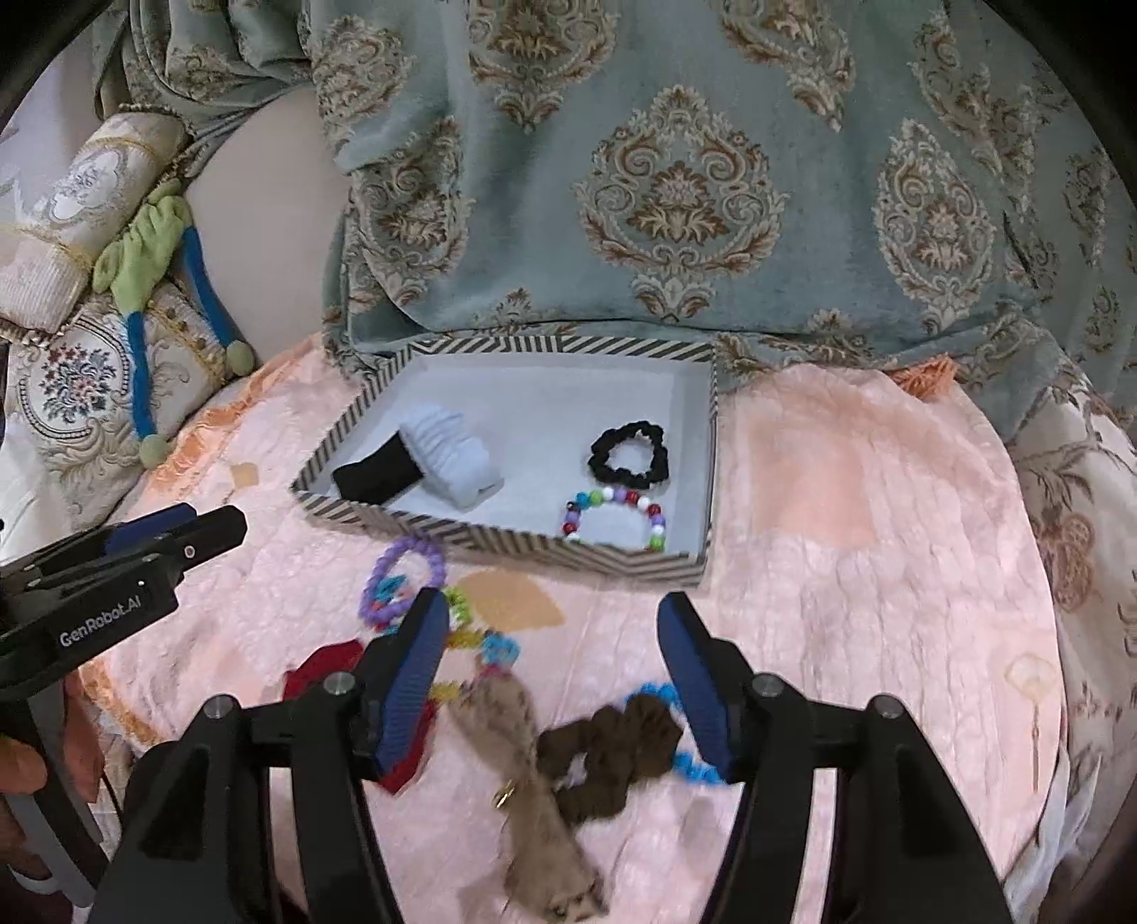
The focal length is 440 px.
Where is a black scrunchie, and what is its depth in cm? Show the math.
Position in the image: (657, 473)
Endpoints: (589, 467), (666, 450)
Span in the image = √((666 − 589)² + (467 − 450)²) = 79 px
Physical span ≈ 5.9 cm
Distance = focal length × physical span ÷ span in the image = 440 × 5.9 ÷ 79 = 32.9 cm
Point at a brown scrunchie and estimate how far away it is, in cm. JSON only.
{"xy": [629, 745], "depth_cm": 16.4}
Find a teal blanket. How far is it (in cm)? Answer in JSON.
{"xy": [878, 235], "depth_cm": 28.6}
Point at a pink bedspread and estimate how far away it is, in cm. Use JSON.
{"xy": [874, 559], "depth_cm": 22.9}
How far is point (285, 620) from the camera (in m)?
0.269
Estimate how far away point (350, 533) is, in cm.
32.0
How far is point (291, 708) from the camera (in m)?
0.066
